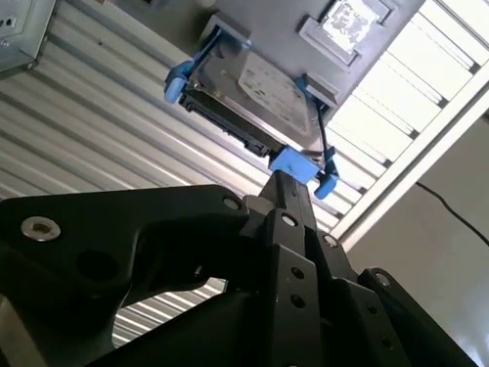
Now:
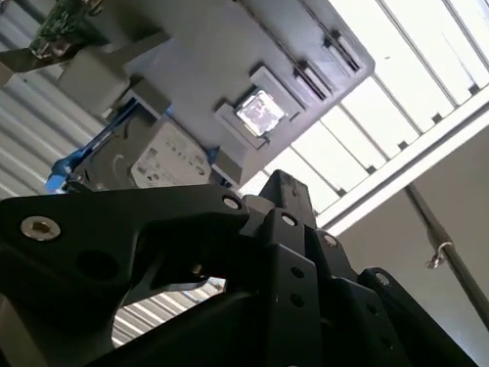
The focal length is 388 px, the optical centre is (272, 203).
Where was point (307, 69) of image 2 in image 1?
out of view
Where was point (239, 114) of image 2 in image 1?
[325, 26]
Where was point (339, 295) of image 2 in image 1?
on the gripper
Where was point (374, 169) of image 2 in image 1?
[477, 68]
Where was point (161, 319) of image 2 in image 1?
hidden
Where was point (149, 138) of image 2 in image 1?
[241, 62]
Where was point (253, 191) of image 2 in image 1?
[346, 120]
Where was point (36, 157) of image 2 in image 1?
[119, 125]
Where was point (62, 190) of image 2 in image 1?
[179, 104]
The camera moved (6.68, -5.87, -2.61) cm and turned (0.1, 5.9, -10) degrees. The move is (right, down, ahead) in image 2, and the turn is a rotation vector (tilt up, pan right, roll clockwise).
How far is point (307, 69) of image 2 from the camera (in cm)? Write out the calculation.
Match in image 1: out of view, so can't triangulate
Depth ~ 33.7 cm
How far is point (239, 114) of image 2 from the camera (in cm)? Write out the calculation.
Match in image 1: (325, 26)
Lens distortion: small
Corrected for the turn = (325, 26) rotated by (-0.1, -5.9, 10) degrees = (314, 37)
Parallax in y = 37 - 114 = -77 px
Pixels from centre = 37 - 203 = -166 px
Depth = (focal length * move down - pixels from centre * move ahead) / parallax = (388 * (-5.87) - (-166) * (-2.61)) / (-77) = (-2277.56 - 433.26) / (-77) = -2710.82 / (-77) = 35.2 cm
